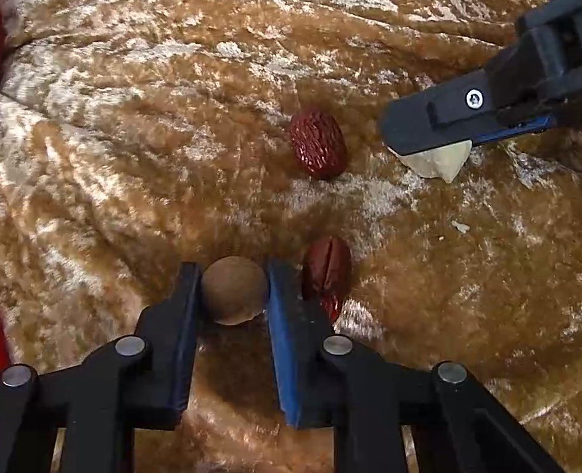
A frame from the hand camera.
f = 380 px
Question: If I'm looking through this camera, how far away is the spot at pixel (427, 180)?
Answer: The depth is 5.6 inches.

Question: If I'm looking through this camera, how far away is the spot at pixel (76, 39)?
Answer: The depth is 5.8 inches.

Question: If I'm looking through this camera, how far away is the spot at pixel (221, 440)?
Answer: The depth is 4.3 inches.

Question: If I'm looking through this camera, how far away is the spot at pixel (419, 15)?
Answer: The depth is 6.2 inches.

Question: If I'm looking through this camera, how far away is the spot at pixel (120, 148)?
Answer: The depth is 5.1 inches.

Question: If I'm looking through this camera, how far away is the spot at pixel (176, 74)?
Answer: The depth is 5.6 inches.

